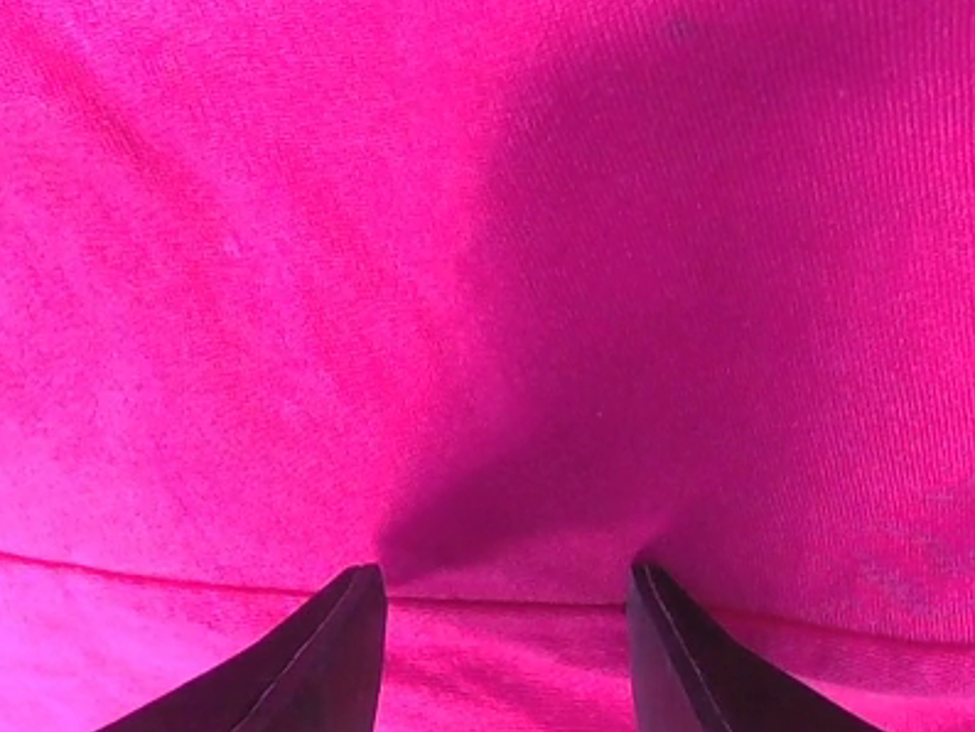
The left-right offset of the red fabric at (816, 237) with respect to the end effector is 3.8 cm right.
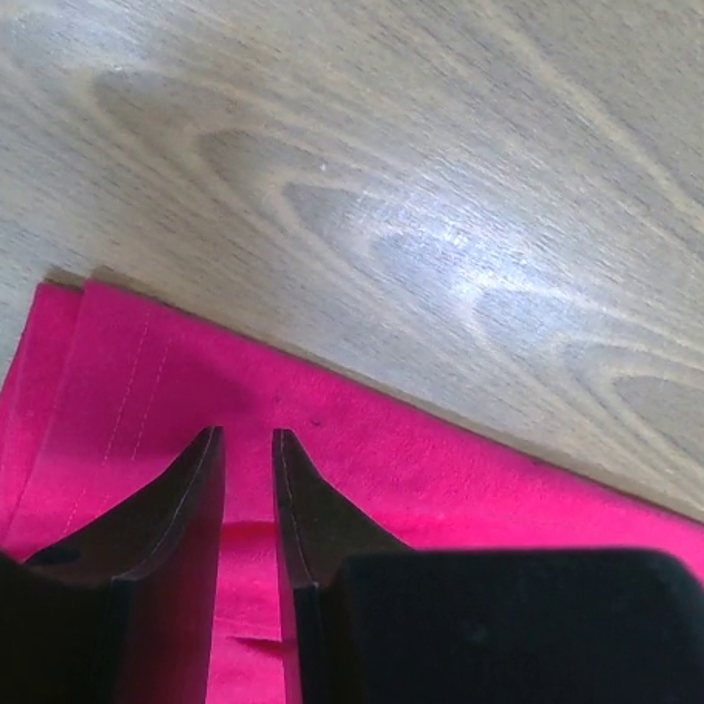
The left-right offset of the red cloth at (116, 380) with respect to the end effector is 3.4 cm left.
